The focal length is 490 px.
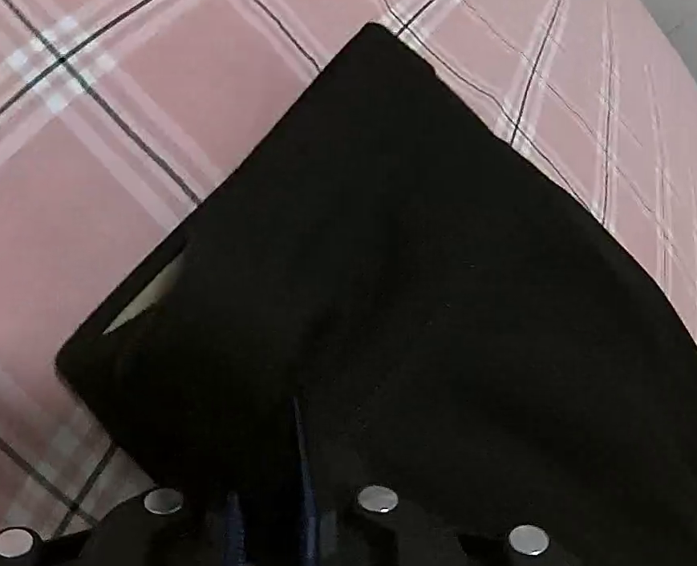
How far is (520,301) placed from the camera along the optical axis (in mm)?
182

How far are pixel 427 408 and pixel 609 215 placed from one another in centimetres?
21.4

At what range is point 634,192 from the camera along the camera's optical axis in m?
0.33

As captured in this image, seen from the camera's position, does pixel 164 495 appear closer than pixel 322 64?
Yes

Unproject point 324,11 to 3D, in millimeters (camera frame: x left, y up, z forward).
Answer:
(7, 121, 197)

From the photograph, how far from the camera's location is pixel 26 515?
0.08m

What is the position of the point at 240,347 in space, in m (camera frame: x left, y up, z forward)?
(0.026, -0.016, 0.118)

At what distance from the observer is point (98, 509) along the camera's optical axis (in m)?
0.09

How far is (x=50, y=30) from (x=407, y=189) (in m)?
0.13

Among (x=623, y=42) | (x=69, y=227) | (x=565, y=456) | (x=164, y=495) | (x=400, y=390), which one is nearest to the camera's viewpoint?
(x=164, y=495)

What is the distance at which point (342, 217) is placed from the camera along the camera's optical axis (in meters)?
0.15

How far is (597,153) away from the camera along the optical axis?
30.9 centimetres

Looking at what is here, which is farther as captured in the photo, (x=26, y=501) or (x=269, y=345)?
(x=269, y=345)

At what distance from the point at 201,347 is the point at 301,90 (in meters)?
0.10

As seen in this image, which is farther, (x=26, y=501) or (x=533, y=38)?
(x=533, y=38)

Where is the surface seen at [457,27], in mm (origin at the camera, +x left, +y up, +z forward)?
(-70, 150, 261)

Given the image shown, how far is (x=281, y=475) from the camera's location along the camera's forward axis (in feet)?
0.38

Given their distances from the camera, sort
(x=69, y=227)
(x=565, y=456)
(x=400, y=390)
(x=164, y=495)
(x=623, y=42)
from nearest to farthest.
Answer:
(x=164, y=495), (x=69, y=227), (x=400, y=390), (x=565, y=456), (x=623, y=42)

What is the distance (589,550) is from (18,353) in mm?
220

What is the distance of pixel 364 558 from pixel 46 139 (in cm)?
12.7

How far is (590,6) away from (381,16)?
0.50m

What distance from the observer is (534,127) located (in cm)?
26.3

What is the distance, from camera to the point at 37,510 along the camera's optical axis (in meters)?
0.09
